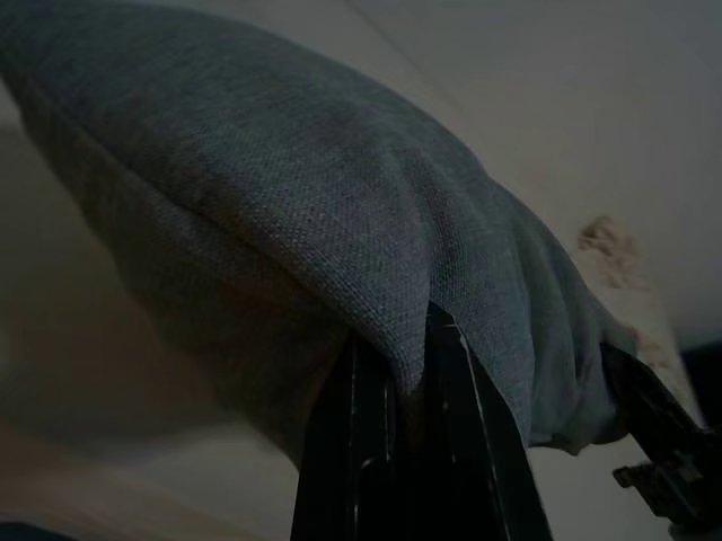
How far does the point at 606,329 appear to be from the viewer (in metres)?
0.286

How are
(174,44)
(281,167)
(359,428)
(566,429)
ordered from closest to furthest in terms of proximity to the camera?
(359,428), (281,167), (174,44), (566,429)

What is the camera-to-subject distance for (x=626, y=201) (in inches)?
35.28

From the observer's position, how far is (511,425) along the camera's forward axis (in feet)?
0.232

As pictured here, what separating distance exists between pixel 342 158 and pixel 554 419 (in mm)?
205

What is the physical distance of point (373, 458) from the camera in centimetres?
6.4

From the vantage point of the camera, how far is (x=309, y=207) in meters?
0.089

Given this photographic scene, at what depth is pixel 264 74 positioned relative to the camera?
0.130 metres

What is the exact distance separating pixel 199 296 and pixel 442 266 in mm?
61

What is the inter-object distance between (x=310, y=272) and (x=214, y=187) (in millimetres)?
30

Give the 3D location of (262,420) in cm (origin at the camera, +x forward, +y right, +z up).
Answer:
(12.6, -2.8, -4.2)

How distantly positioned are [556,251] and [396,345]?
0.491 ft

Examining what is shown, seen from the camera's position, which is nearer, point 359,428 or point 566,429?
point 359,428

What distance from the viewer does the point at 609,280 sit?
0.957 m

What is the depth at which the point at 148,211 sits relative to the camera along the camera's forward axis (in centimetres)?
10.6

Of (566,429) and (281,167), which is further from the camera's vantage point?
(566,429)

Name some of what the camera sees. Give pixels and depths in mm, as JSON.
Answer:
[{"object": "pillow", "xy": [283, 203], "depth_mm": 88}]

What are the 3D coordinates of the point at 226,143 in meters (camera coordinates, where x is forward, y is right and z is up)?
(0.101, -0.030, 0.028)
